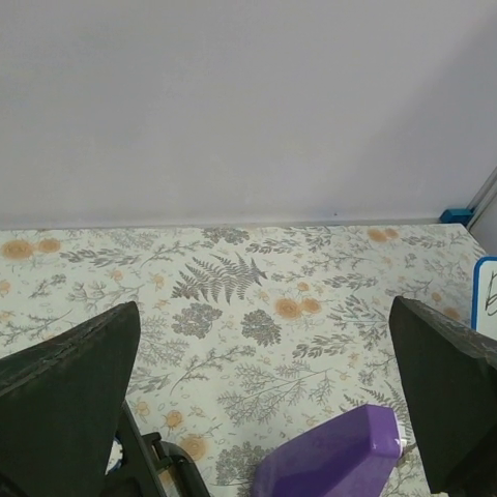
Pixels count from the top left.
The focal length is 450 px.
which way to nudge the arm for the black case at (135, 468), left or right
left
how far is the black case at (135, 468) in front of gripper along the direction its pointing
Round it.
approx. 1 in
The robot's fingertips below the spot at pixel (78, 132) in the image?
yes
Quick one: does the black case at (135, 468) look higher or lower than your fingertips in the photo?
lower
